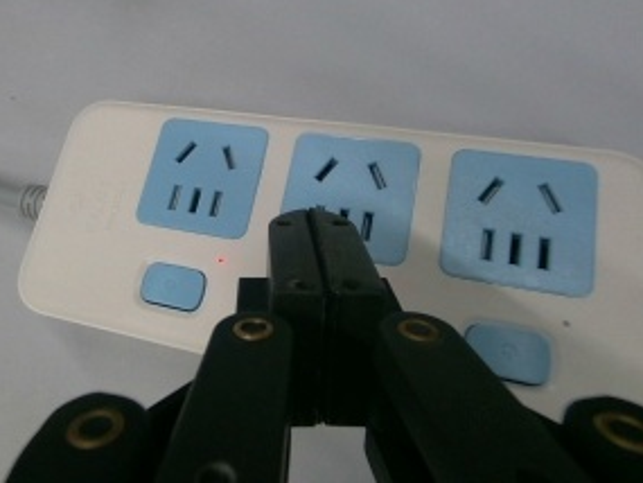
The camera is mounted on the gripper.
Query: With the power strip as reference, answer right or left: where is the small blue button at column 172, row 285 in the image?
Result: left
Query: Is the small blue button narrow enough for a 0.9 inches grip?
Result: yes
